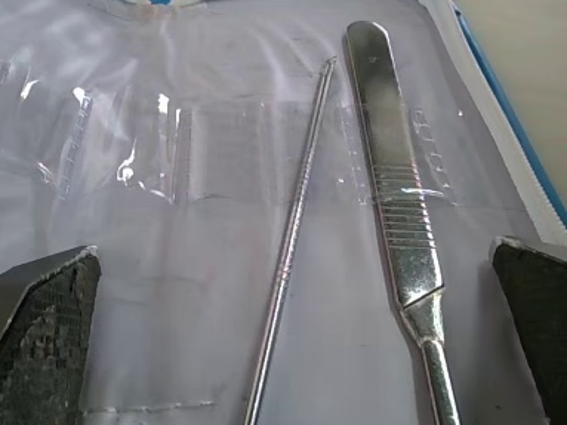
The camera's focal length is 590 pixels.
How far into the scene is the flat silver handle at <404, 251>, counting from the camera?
That's 0.106 meters.
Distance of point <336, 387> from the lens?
It's about 0.090 meters away.
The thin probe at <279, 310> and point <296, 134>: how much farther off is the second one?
My estimate is 0.030 meters.
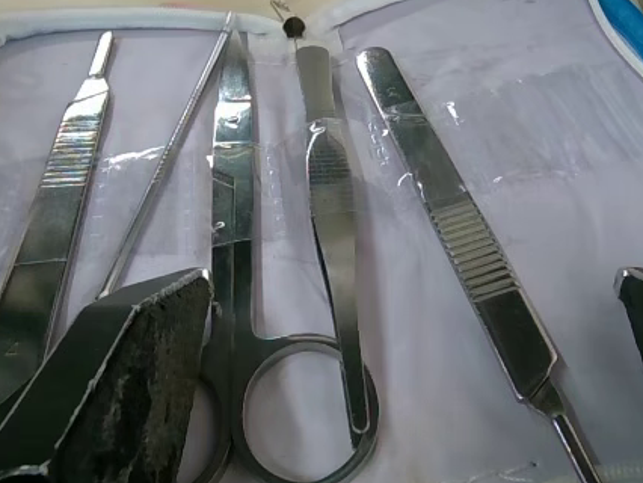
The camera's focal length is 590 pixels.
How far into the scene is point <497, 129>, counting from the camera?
That's 0.133 meters.
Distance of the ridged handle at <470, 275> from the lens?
It's about 0.106 meters away.
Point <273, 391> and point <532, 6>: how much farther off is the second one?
My estimate is 0.062 meters.
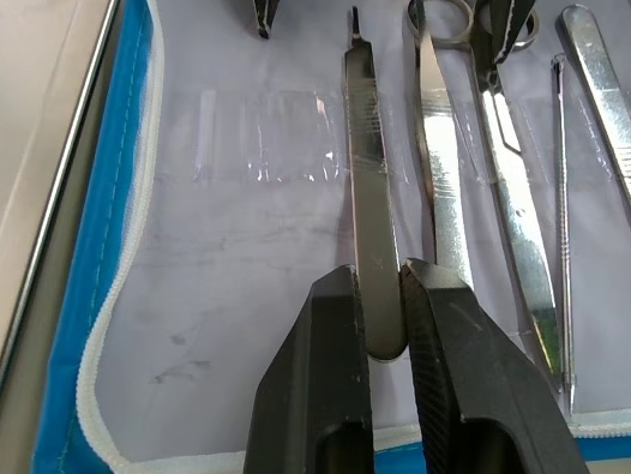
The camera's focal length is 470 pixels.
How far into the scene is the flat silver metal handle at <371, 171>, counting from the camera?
That's 0.122 meters.
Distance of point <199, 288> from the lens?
It's about 0.113 meters away.
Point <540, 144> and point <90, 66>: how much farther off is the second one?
My estimate is 0.024 meters.
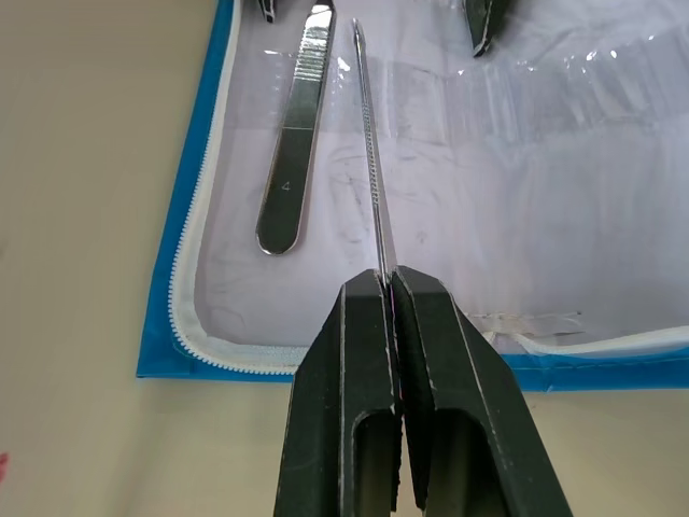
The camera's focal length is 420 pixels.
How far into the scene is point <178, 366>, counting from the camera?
That's 0.098 meters.
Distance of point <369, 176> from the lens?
It's about 0.122 meters away.
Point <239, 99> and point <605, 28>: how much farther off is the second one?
My estimate is 0.033 meters.
